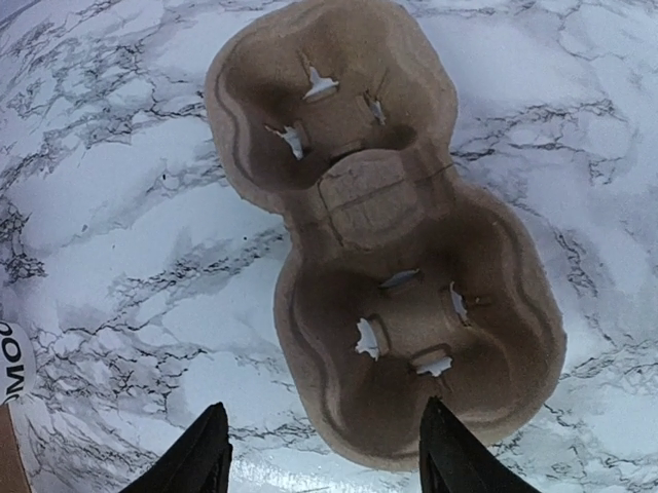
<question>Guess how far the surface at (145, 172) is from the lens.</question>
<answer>approximately 20.2 cm</answer>
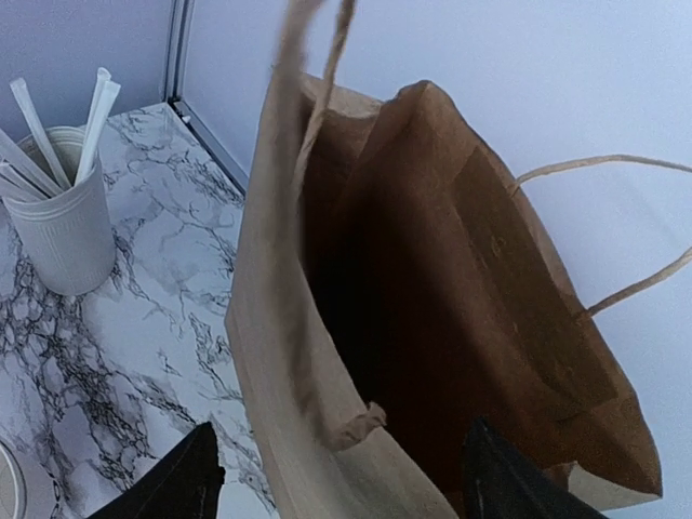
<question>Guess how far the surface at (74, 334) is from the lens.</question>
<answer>approximately 32.6 cm</answer>
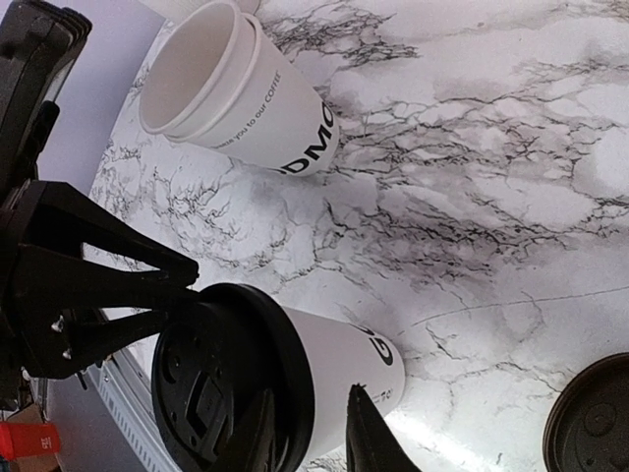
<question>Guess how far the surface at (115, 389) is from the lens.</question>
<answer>approximately 38.4 cm</answer>
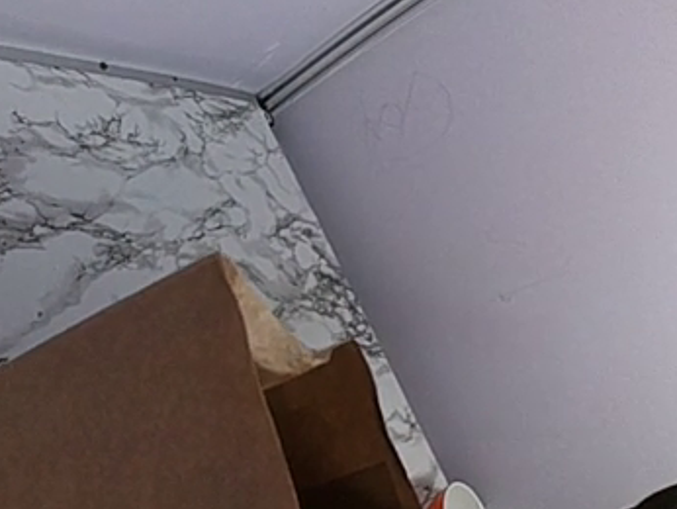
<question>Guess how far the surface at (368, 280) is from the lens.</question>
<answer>approximately 100.9 cm</answer>
